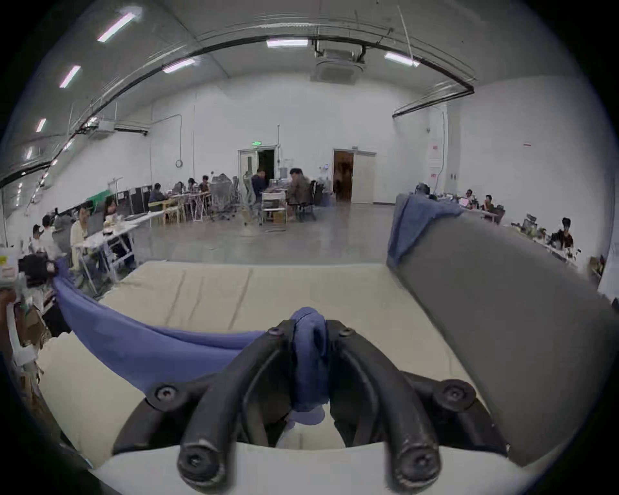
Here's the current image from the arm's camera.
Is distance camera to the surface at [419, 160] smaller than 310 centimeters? no
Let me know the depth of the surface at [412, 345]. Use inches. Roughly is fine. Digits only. 24
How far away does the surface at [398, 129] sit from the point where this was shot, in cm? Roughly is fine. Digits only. 581
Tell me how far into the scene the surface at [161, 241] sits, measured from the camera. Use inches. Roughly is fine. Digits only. 120
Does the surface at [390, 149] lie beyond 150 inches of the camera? yes
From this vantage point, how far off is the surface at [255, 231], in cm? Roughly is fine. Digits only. 361
